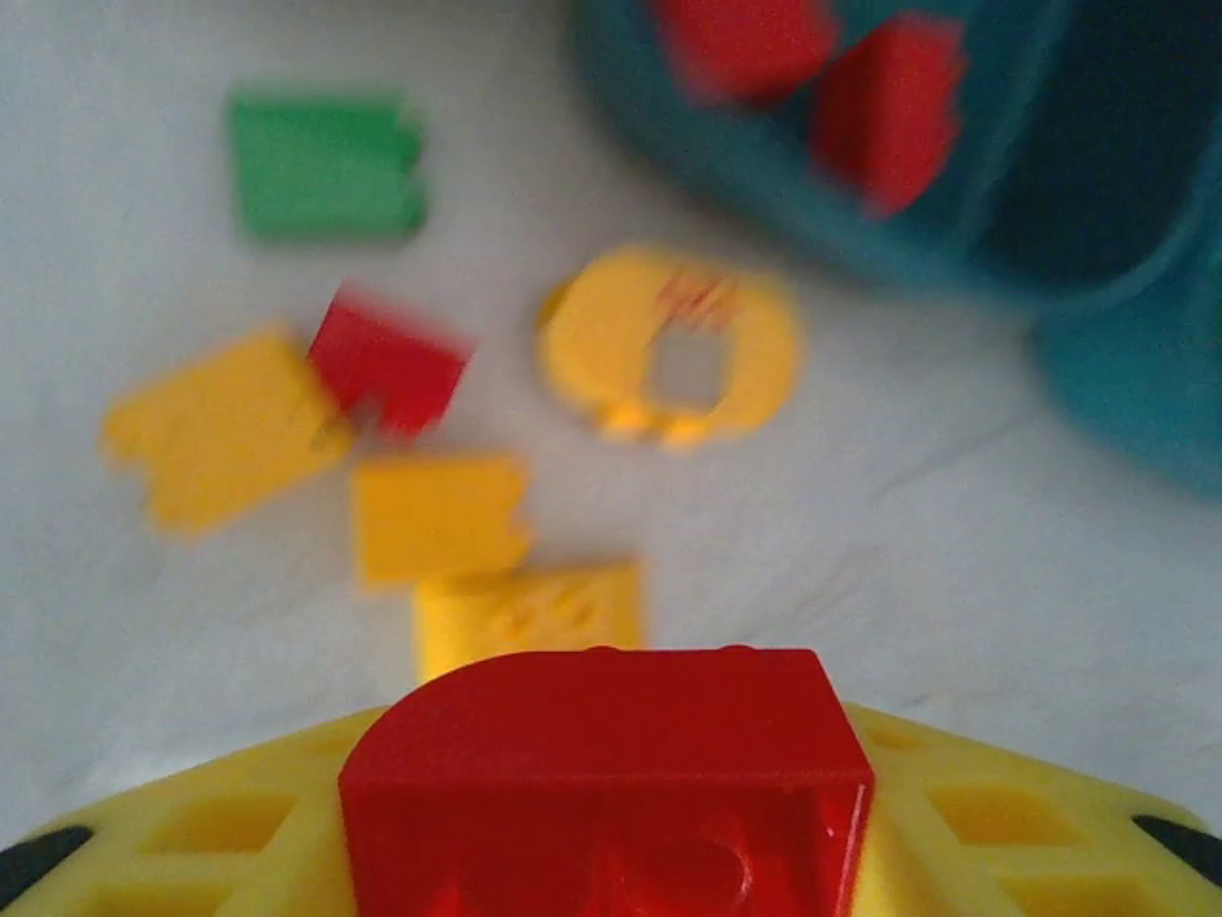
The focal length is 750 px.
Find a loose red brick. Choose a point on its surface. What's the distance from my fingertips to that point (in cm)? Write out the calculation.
Where the fingertips would meet: pixel (606, 744), depth ≈ 9.3 cm
Loose red brick: pixel (386, 363), depth ≈ 16.3 cm
Ahead = object depth - fingertip depth = 16.3 - 9.3 = 7.0 cm
Right of the fingertips ≈ -4.7 cm
Down from the fingertips ≈ -5.6 cm
Distance = √(ahead² + right² + down²) = √(7.0² + (-4.7)² + (-5.6)²) = 10.1 cm
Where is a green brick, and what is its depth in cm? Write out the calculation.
Position in the image: (325, 169)
Edge pixels: (231, 164), (417, 164)
Apparent size = 417 - 231 = 186 px
Actual size ≈ 4.0 cm
Distance = focal length · actual size / apparent size = 750 · 4.0 / 186 = 16.1 cm
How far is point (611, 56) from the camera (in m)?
0.154
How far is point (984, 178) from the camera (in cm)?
22.9
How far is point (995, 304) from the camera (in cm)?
16.4
